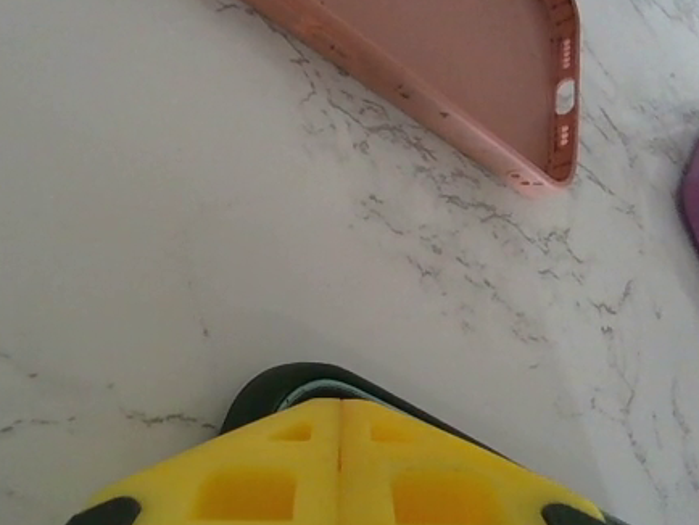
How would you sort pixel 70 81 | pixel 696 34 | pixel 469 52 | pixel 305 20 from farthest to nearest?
pixel 696 34
pixel 469 52
pixel 305 20
pixel 70 81

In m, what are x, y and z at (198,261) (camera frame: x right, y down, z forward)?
(-0.025, 0.000, 0.104)

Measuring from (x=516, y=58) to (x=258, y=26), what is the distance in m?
0.090

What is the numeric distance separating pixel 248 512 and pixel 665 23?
28.9 centimetres

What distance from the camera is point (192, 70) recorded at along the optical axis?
108mm

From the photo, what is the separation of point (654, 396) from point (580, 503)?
0.535 ft

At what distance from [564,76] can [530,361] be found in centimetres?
8.9

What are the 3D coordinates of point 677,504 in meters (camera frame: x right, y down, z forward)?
(0.106, 0.078, 0.208)

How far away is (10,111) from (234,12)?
0.155 feet

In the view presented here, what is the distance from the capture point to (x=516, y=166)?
160 millimetres

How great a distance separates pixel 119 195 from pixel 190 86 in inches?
0.97

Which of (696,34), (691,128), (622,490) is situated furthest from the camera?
(696,34)

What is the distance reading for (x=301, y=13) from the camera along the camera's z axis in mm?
119

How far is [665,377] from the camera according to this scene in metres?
0.217

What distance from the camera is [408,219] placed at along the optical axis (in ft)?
0.462

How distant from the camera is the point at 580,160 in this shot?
0.202m

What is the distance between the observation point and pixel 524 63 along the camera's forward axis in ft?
0.600

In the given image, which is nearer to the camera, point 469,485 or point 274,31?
point 469,485

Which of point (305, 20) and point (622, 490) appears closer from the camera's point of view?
point (305, 20)

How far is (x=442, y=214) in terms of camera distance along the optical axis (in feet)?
0.489

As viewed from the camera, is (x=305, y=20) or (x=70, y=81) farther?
(x=305, y=20)

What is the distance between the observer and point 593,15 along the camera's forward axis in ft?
0.744

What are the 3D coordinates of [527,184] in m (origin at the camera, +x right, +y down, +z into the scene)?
(0.047, -0.021, 0.167)
